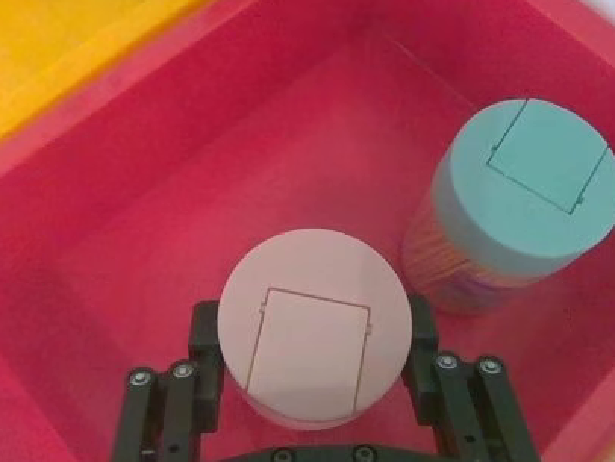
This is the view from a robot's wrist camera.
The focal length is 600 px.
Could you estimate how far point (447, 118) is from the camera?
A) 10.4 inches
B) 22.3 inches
A

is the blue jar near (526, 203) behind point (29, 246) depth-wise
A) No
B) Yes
A

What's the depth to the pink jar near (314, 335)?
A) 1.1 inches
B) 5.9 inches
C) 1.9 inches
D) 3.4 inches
B

